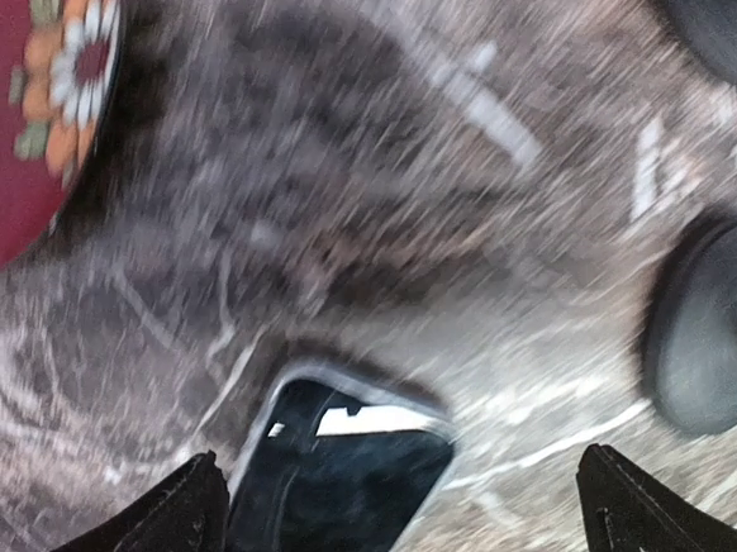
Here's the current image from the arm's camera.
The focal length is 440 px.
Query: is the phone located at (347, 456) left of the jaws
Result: yes
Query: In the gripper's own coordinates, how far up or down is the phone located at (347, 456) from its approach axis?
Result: down by 4.1 cm
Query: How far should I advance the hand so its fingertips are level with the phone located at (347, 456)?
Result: approximately 4.0 cm
